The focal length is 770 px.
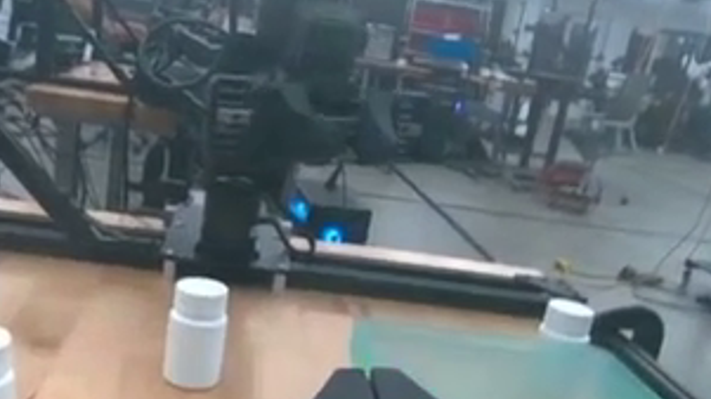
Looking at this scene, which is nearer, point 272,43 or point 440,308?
point 272,43

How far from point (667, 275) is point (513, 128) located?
1332 millimetres

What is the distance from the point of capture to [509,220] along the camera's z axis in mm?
4474

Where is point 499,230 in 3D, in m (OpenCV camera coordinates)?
(0.767, 0.178, 4.262)

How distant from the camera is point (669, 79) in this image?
4.900 metres

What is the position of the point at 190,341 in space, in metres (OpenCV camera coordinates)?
(-0.109, 0.093, 0.492)

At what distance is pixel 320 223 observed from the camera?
273.4cm

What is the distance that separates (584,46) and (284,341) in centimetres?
464.9

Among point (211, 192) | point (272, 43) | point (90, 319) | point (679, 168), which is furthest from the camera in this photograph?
point (679, 168)

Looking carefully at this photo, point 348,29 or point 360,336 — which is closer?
point 360,336

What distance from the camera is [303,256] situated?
2.540 ft

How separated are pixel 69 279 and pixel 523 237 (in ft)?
12.208

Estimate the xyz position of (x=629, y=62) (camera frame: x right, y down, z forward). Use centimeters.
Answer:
(163.2, -80.5, 491.7)

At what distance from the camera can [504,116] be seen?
4.993 m

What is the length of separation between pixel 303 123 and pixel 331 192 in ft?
7.989

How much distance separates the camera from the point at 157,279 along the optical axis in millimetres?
693

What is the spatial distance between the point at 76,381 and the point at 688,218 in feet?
15.915

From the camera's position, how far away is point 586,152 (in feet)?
16.490

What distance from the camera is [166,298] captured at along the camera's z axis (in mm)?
651

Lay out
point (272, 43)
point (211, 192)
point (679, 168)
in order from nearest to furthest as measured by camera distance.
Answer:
point (272, 43) < point (211, 192) < point (679, 168)

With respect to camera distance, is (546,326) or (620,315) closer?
(546,326)

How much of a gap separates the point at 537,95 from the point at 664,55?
75.4 centimetres

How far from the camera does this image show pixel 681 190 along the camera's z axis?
4.906m
